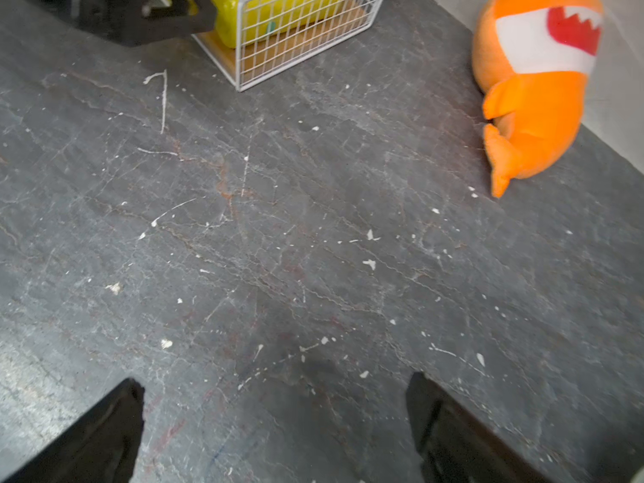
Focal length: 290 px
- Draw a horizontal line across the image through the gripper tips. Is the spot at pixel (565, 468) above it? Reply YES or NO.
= NO
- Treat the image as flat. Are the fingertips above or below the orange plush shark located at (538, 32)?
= below
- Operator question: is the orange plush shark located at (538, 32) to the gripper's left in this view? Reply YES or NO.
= NO
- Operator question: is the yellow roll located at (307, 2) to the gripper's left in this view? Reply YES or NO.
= NO
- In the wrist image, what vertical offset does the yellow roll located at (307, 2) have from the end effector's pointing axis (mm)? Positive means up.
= 144
